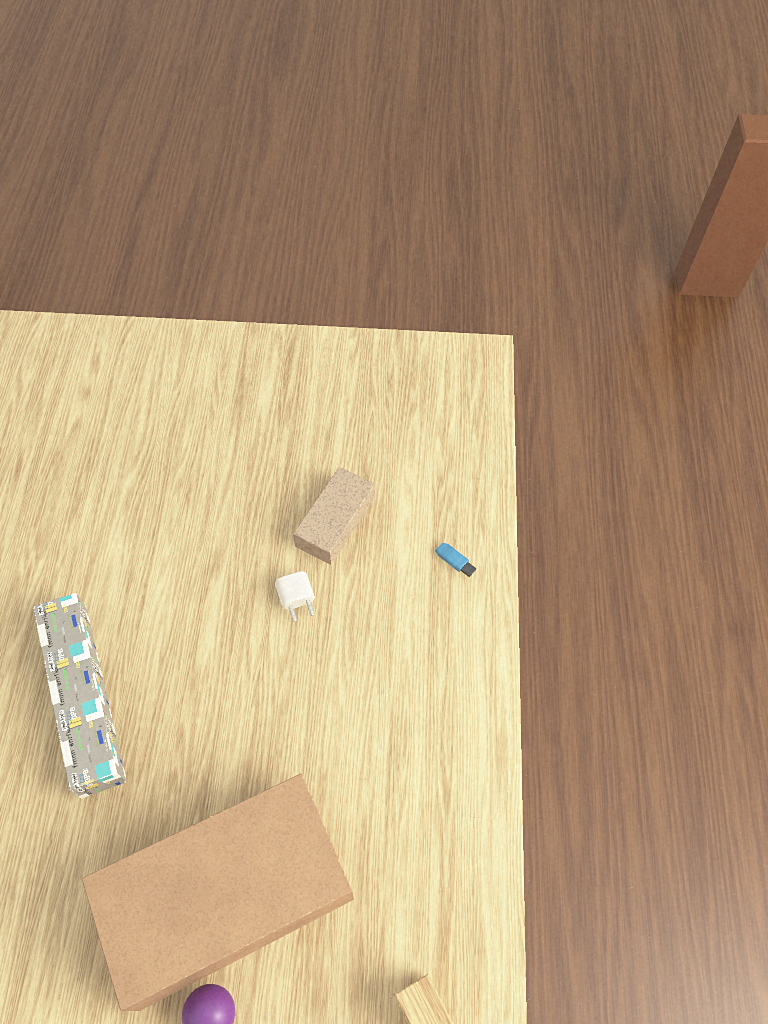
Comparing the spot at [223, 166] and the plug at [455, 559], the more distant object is the spot at [223, 166].
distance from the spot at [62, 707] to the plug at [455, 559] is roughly 422 mm
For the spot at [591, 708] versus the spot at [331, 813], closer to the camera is the spot at [331, 813].
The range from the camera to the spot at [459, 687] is 892 mm.
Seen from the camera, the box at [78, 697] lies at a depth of 844 mm.
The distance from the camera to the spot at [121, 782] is 838 mm.
